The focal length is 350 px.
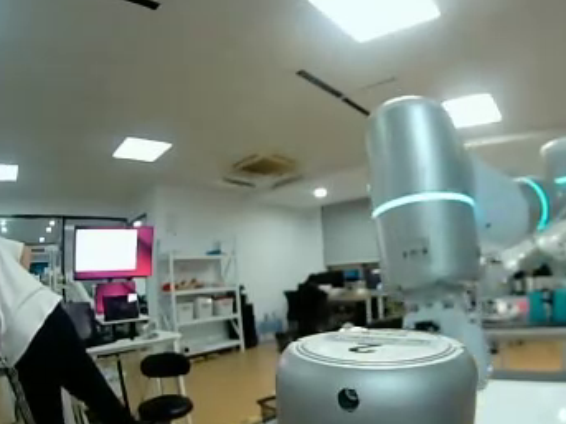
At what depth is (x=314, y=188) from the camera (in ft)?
18.608

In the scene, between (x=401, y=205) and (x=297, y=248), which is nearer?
(x=401, y=205)

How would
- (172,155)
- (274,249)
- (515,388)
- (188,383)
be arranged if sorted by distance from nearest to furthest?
(515,388)
(188,383)
(172,155)
(274,249)

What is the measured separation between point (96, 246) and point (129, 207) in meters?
3.851

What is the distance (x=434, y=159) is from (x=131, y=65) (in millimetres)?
2770

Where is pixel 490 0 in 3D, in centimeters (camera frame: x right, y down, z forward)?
(110.4, -140.3, 160.6)

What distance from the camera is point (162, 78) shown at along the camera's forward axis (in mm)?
2661

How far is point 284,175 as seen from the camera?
5.217 meters

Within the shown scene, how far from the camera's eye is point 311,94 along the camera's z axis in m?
3.040

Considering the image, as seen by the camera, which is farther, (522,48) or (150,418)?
(522,48)

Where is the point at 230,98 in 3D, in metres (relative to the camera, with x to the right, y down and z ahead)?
(-0.521, -1.034, 3.058)

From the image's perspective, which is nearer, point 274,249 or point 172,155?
point 172,155

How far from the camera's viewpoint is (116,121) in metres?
3.213

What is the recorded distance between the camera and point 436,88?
2.769 m

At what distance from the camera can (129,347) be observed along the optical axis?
1.782m

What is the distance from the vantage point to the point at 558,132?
118.80 inches

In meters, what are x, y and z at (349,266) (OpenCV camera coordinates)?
(1.137, 0.941, 5.915)

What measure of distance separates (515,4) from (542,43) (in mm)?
510

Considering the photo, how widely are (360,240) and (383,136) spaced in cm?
568.4

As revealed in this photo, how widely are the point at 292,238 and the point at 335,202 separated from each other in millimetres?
1002

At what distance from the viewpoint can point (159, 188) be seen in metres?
5.136

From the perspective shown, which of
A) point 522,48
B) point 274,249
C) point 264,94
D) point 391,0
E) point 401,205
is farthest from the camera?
point 274,249

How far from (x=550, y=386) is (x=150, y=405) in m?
1.820
